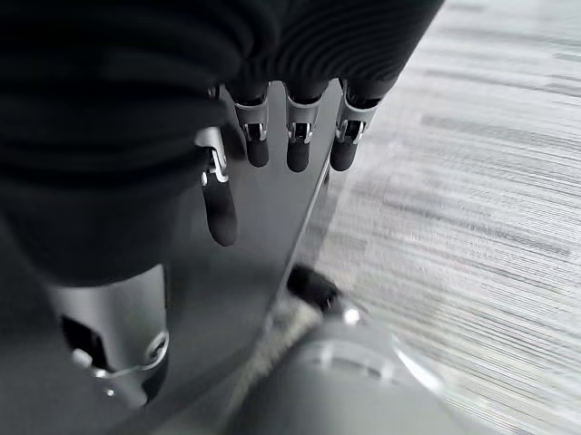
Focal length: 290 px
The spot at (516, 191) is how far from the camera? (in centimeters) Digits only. 56.7
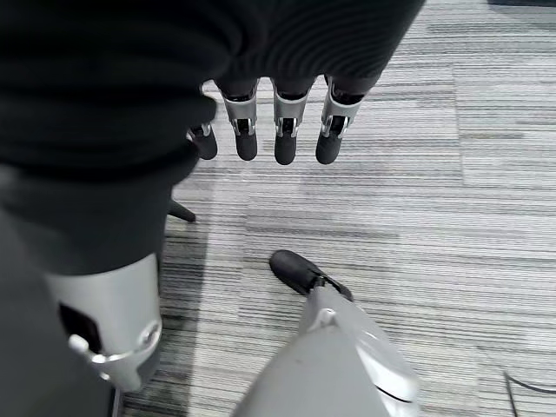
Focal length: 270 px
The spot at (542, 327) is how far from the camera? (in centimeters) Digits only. 52.6
